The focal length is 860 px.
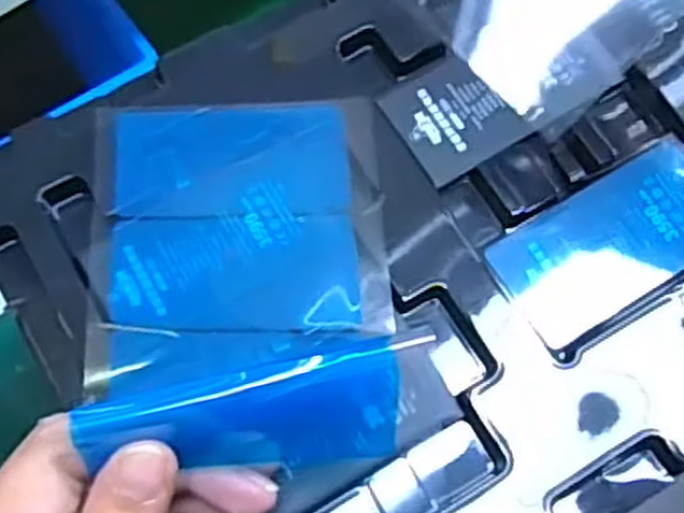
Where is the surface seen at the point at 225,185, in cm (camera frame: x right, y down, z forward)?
(-4.2, -2.6, 31.1)

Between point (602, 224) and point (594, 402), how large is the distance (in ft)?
0.22

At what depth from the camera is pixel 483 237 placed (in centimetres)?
30.8

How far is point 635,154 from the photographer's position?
12.52 inches

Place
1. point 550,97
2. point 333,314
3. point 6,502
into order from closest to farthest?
point 6,502 < point 333,314 < point 550,97

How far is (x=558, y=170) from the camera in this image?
31.9cm

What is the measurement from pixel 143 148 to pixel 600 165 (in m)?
0.17

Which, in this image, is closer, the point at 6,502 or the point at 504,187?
the point at 6,502

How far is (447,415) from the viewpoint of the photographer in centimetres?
28.6

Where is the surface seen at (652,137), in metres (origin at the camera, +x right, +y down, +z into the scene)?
(0.115, -0.044, 0.320)

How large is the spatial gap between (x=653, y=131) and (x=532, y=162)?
0.05 m

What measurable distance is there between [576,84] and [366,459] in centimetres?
16.2

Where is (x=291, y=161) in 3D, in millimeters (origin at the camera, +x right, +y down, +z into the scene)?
(-18, -35, 313)

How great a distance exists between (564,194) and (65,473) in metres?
0.20

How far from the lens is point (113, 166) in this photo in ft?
0.99

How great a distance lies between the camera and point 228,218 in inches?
12.10

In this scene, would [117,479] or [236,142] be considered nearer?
[117,479]

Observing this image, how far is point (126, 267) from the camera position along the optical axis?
11.69 inches

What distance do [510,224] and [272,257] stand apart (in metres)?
0.09

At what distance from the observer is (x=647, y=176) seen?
0.31 metres

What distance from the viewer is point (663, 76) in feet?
1.06

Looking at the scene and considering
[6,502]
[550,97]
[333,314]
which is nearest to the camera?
[6,502]

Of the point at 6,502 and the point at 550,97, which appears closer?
the point at 6,502
